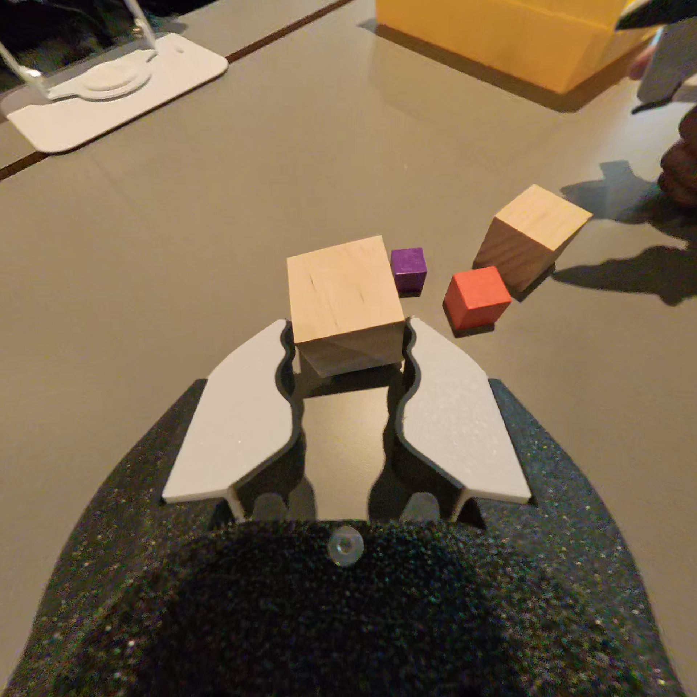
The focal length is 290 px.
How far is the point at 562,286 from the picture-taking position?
19.3 centimetres

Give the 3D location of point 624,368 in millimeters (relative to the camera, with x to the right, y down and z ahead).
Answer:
(158, 11, 168)

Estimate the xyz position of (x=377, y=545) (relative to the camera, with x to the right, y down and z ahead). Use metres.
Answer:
(0.005, 0.034, 0.050)

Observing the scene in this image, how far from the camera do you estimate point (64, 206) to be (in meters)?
0.26

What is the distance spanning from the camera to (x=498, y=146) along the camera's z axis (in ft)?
0.85

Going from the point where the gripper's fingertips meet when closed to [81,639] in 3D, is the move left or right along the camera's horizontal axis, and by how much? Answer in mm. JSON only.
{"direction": "left", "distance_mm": 38}

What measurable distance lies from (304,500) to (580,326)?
0.627 feet

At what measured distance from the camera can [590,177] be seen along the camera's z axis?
23.5 cm

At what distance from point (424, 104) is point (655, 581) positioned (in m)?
0.39

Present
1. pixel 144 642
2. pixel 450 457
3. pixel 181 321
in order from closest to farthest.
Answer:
pixel 144 642 → pixel 450 457 → pixel 181 321

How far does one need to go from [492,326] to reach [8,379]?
0.31 m

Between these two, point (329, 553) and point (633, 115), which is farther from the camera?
point (633, 115)

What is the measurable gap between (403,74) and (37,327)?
1.356 feet

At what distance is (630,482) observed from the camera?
143 mm

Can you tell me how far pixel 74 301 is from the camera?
211mm

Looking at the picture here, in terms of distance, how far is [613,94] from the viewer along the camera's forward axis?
0.28m

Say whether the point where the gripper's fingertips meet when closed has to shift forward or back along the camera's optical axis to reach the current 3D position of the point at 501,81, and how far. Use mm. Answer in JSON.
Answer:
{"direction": "forward", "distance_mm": 157}

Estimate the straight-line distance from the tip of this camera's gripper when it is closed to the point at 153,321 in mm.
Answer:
144

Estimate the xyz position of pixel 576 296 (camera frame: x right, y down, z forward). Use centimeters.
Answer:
(14.8, -3.4, 19.0)

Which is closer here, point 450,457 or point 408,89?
point 450,457

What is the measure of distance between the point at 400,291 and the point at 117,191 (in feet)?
0.89

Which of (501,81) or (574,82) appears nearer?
(574,82)

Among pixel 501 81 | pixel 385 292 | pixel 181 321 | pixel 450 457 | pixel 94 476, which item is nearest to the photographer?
pixel 450 457

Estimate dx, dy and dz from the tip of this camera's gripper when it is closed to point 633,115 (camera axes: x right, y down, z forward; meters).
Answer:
(0.258, -0.200, 0.120)

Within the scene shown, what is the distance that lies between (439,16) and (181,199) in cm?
33.9

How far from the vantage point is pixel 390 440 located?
6.23 inches

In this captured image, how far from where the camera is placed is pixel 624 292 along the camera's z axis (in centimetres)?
18.8
